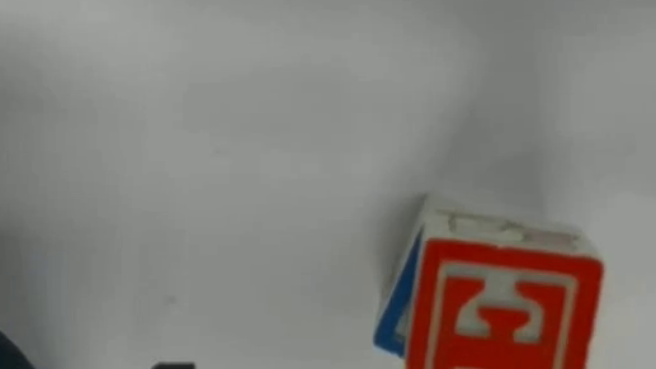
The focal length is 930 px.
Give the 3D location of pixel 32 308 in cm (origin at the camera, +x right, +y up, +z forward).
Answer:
(-7.6, -3.2, 23.2)

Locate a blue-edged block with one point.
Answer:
(396, 304)

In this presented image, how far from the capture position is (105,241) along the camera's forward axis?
0.227 m

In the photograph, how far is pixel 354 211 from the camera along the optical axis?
0.719 feet

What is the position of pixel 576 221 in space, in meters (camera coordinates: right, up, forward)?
(0.056, -0.009, 0.213)

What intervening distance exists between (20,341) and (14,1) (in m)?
0.085

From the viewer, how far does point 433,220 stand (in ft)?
0.582

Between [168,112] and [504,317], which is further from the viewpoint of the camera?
[168,112]

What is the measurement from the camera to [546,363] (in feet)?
0.517

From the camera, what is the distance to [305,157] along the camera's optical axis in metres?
0.219

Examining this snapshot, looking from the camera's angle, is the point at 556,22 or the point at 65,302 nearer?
the point at 556,22

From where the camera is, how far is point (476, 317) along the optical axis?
15.8cm

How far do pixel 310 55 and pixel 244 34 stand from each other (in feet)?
0.052

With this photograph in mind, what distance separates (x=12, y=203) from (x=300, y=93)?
78mm

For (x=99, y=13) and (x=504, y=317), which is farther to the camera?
(x=99, y=13)

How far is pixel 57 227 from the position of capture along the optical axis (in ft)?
0.749

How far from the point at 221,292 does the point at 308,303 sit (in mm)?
22

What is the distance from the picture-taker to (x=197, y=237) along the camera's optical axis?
224mm
